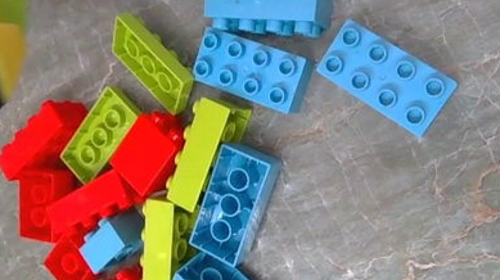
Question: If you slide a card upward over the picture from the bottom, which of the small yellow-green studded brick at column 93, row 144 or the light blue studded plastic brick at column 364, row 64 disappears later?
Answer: The light blue studded plastic brick

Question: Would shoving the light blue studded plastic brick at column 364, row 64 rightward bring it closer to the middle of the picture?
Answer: No

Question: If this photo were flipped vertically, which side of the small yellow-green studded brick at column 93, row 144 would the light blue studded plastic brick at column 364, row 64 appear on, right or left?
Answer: Right

